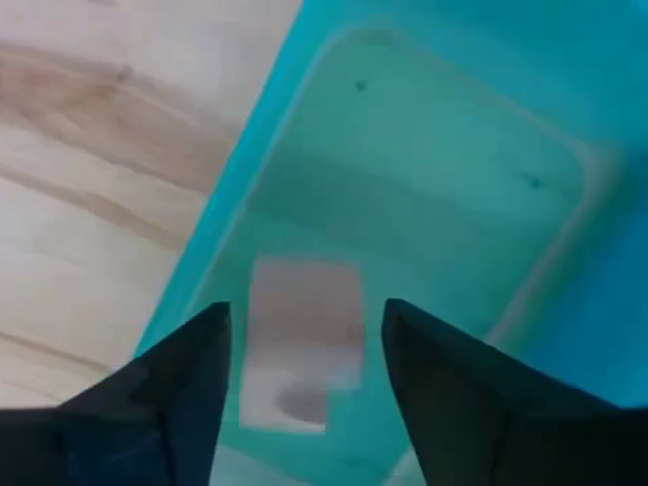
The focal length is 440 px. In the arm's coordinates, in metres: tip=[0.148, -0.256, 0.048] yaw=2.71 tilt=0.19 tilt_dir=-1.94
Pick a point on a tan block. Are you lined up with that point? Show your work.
Tan block: at (301, 343)
Going straight down, the gripper lands at: (307, 320)
Gap right in the image: about -0.002 m
Gap up in the image: about -0.004 m
Image right, in the arm's axes = (cos(yaw), sin(yaw)) = (cos(2.71), sin(2.71)) = (-0.908, 0.418)
Image up, in the arm's axes = (-sin(yaw), cos(yaw)) = (-0.418, -0.908)
Move = gap right * image right + gap up * image up = -0.002 * (-0.908, 0.418) + (-0.004) * (-0.418, -0.908) = (0.003, 0.003) m
New position = tip + move = (0.148, -0.256) + (0.003, 0.003) = (0.151, -0.253) m
Distance to move = sqrt(0.003^2 + 0.003^2) = 0.004 m
Lined up (within 0.02 m)? 0.004 < 0.02, so yes
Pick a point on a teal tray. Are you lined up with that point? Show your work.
Teal tray: at (463, 177)
Going straight down, the gripper lands at: (307, 320)
Gap right in the image: about 0.060 m
Gap up in the image: about 0.034 m
Image right, in the arm's axes = (cos(yaw), sin(yaw)) = (cos(2.71), sin(2.71)) = (-0.908, 0.418)
Image up, in the arm's axes = (-sin(yaw), cos(yaw)) = (-0.418, -0.908)
Move = gap right * image right + gap up * image up = 0.060 * (-0.908, 0.418) + 0.034 * (-0.418, -0.908) = (-0.069, -0.006) m
New position = tip + move = (0.148, -0.256) + (-0.069, -0.006) = (0.079, -0.262) m
Distance to move = sqrt((-0.069)^2 + (-0.006)^2) = 0.069 m
Lined up (within 0.02 m)? 0.069 >= 0.02, so no
